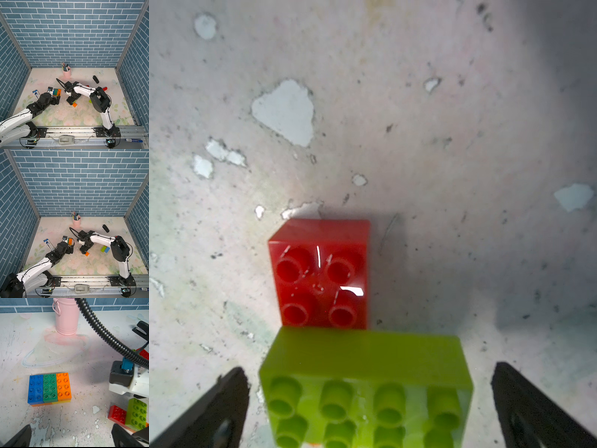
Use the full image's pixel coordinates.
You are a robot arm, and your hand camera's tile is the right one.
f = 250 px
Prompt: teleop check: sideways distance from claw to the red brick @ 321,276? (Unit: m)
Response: Something like 0.014 m left.

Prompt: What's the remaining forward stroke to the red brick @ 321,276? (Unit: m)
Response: Looks like 0.006 m.

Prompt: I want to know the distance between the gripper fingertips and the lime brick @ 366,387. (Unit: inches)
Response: Around 0.7 in to the lime brick @ 366,387.

